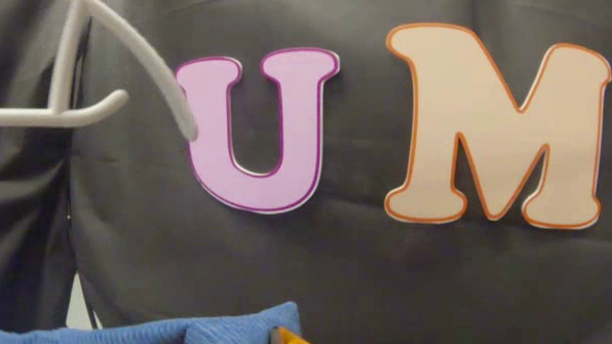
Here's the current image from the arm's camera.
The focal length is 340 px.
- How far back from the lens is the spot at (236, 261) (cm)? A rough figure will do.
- about 51 cm
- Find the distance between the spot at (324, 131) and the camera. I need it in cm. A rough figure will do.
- about 44 cm
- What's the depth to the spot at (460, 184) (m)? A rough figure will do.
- about 0.40 m
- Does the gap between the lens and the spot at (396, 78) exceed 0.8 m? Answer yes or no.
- no
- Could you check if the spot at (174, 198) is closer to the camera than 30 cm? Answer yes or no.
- no
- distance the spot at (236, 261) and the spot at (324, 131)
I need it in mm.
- about 277 mm
